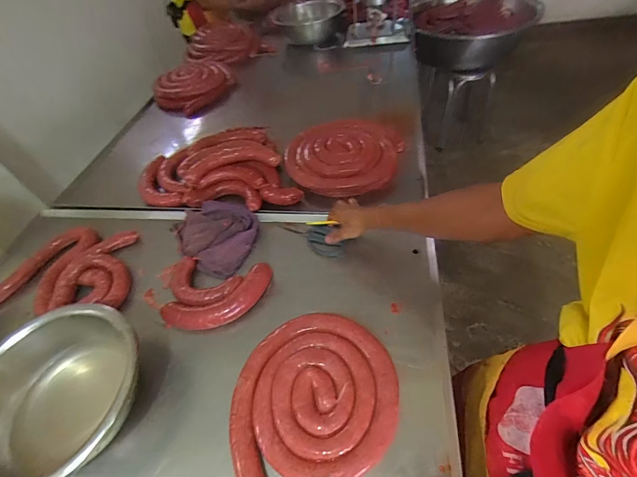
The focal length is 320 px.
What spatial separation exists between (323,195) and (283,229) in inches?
5.77

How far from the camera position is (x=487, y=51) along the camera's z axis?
1749 millimetres

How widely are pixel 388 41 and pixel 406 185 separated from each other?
94.2 centimetres

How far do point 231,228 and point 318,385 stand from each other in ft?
1.29

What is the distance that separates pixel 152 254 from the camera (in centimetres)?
86.9

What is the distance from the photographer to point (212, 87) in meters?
1.25

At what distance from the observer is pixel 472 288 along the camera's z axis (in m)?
1.53

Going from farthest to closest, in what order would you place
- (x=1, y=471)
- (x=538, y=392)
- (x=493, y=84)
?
(x=493, y=84) → (x=1, y=471) → (x=538, y=392)

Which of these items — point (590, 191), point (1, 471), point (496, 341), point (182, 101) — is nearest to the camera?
point (590, 191)

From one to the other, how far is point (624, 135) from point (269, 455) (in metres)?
0.56

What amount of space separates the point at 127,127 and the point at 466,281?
1669 mm

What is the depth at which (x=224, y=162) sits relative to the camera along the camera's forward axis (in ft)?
2.89

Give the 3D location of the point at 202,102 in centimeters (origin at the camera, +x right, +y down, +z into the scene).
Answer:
(-45.1, -53.2, 125.2)

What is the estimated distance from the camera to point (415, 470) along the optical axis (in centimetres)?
48.4

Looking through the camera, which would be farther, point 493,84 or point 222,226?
point 493,84

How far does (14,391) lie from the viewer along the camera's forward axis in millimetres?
500

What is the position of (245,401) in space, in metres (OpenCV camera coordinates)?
(-0.121, 0.268, 0.532)

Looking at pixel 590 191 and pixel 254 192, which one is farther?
pixel 254 192

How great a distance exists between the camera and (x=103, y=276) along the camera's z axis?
71.7 cm

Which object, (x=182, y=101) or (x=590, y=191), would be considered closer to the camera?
(x=590, y=191)

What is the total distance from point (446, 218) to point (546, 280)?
1.31 metres

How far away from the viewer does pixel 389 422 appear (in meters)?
0.51

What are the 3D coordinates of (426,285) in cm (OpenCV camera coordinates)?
(22.4, 9.9, 67.5)
